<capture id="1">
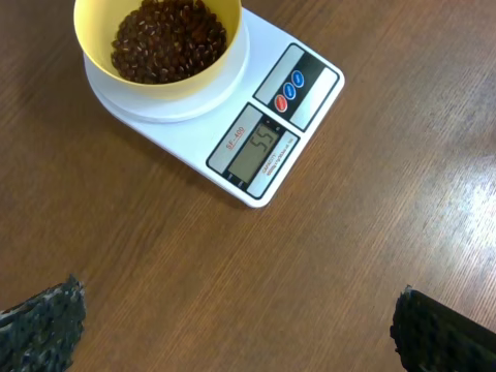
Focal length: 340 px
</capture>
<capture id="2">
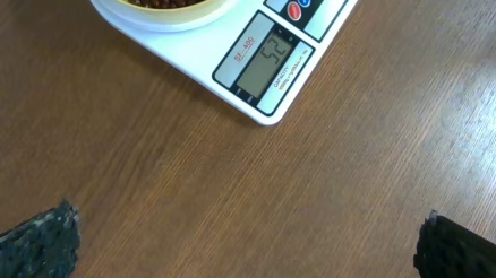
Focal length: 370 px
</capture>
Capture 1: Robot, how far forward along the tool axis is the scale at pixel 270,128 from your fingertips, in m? 0.215 meters
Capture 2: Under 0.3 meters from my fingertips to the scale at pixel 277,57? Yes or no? yes
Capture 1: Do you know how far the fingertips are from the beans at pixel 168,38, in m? 0.247 meters
